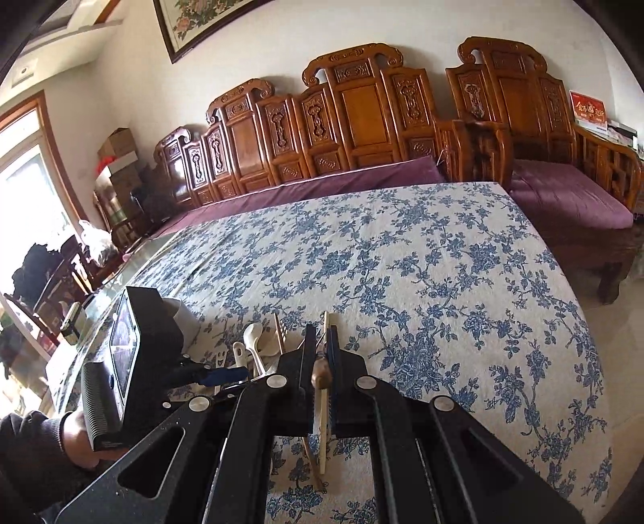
the surface at <279, 423> to the surface at <188, 95> dist (cm) = 193.3
estimated depth of the surface at <223, 133> (cm) = 129.7
depth to the surface at <427, 71> (cm) = 81.0
Distance (the surface at <524, 339>, the surface at <427, 71>) (cm) = 123.5
the surface at <524, 339> compared to the surface at <331, 133>, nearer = surface at <524, 339>
Distance (the surface at <223, 133>, the surface at <529, 258>) (cm) = 161.6
camera range to the surface at <529, 258> (cm) = 26.4
